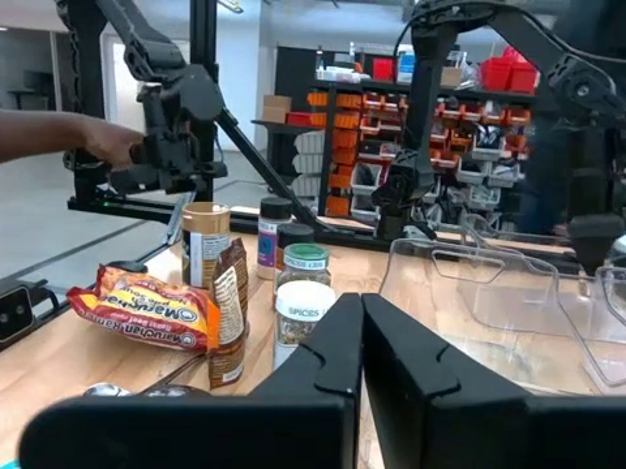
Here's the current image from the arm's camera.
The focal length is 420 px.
Please tell me the depth of the spot at pixel (137,297) as seen from the camera.

0.42 m.

How far does the spot at pixel (483,293) lie from the point of view of this shot?

Estimated at 0.57 m.

Let me know the depth of the spot at pixel (329,112).

Depth: 2.70 m.

What distance separates the spot at pixel (461,97) from the camera?

2.20 m or so.

farther from camera: the spot at pixel (22,288) than the spot at pixel (446,211)? (Y/N)

N

Given 1.7 m, is the spot at pixel (354,205) nearer the camera than that? (Y/N)

N

